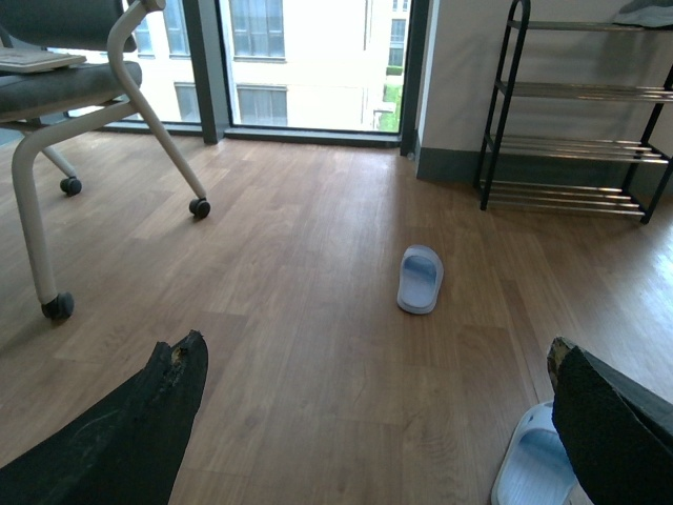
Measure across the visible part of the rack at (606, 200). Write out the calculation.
Real span ≈ 49.3 cm
Edge pixels: (491, 102), (650, 135)
Apparent span = sqrt((650 - 491)^2 + (135 - 102)^2) = 162 px
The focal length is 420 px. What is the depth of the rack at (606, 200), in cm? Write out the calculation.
Distance from the camera = focal length * real span / apparent span = 420 * 49.3 / 162 = 127.8 cm
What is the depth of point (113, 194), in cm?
134.0
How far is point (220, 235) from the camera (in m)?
1.118
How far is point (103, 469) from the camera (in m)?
0.062
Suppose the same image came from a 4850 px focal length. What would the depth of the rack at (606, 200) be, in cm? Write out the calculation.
Distance from the camera = focal length * real span / apparent span = 4850 * 49.3 / 162 = 1476.0 cm
